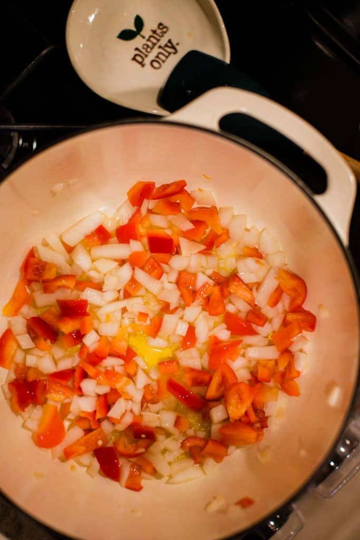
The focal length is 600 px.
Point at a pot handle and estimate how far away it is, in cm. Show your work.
Location: (289, 129)
Edge pixels: (206, 92), (354, 195)
Size in the image = √((354 - 206)² + (195 - 92)²) = 180 px
Physical size ≈ 10.5 cm
Depth = focal length × physical size / size in the image = 600 × 10.5 / 180 = 35.0 cm
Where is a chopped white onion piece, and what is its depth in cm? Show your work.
Location: (111, 251)
Edge pixels: (91, 252), (130, 250)
Size in the image = √((130 - 91)² + (252 - 250)²) = 39 px
Physical size ≈ 2.7 cm
Depth = focal length × physical size / size in the image = 600 × 2.7 / 39 = 41.5 cm
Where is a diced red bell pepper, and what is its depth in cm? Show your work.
Location: (49, 427)
Edge pixels: (47, 447), (52, 405)
Size in the image = √((52 - 47)² + (447 - 405)²) = 42 px
Physical size ≈ 2.8 cm
Depth = focal length × physical size / size in the image = 600 × 2.8 / 42 = 40.0 cm
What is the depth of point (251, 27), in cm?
43.6
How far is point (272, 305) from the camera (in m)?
0.409
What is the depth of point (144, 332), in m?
0.411
